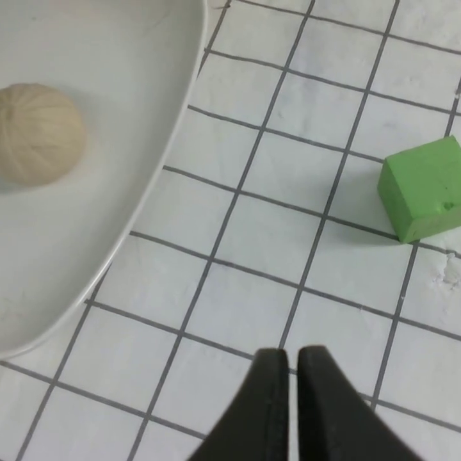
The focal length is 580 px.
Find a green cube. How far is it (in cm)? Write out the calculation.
Location: (431, 194)
Endpoints: (415, 147), (443, 231)
Span in the image = sqrt((443 - 415)^2 + (231 - 147)^2) = 89 px
Real span: about 4.4 cm
Distance from the camera = focal length * real span / span in the image = 580 * 4.4 / 89 = 28.7 cm
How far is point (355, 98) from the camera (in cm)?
32.7
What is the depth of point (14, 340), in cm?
26.4
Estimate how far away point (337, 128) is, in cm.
32.1
